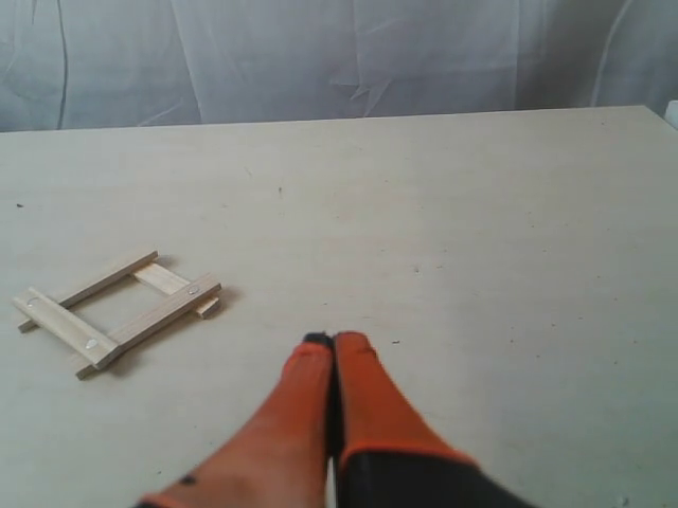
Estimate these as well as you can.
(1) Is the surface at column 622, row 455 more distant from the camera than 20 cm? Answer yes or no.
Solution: Yes
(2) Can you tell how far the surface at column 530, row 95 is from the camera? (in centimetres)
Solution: Roughly 73.7 cm from the viewpoint.
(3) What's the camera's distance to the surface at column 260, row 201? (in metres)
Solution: Approximately 0.514 m.
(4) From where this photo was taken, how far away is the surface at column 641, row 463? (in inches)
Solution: It's 10.8 in away.
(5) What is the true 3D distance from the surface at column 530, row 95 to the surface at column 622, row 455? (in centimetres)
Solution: approx 56.6 cm
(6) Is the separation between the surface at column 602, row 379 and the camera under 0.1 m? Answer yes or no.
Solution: No
